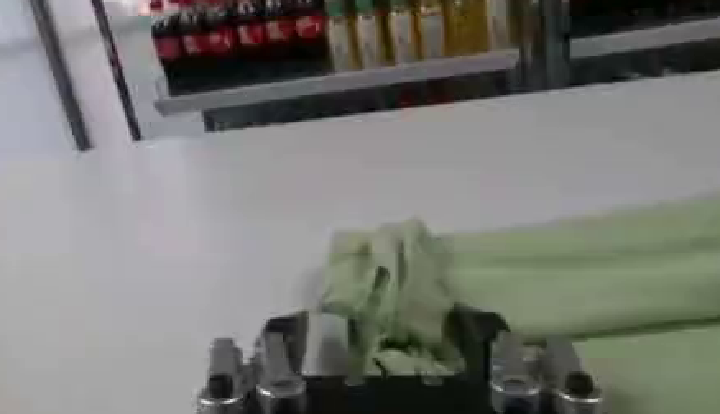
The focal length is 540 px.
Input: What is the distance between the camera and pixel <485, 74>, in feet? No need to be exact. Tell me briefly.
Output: 5 feet from the camera.
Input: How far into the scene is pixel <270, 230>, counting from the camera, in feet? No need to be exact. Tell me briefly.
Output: Approximately 1 foot.
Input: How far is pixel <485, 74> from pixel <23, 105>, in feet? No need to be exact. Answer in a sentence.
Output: They're about 6 feet apart.
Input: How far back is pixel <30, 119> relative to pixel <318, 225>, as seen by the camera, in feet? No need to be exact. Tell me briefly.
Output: Estimated 6 feet.
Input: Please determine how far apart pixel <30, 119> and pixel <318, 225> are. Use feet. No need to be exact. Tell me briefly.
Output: Straight line: 7 feet.
